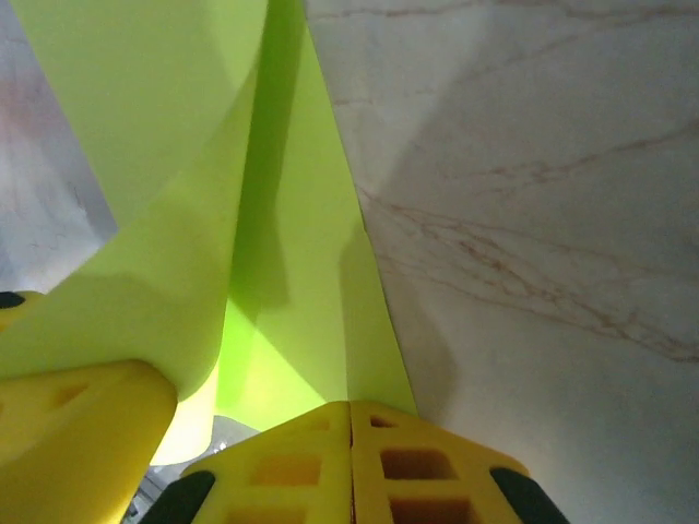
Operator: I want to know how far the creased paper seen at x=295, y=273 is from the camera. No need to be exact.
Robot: ~84 mm
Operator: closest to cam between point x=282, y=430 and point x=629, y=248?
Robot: Point x=629, y=248
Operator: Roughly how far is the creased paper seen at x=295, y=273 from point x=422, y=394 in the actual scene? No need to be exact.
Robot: ~33 mm
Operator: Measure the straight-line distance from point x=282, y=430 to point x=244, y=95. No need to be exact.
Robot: ~58 mm
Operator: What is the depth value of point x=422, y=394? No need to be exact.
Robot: ~77 mm
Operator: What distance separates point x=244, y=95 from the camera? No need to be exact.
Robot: ~71 mm
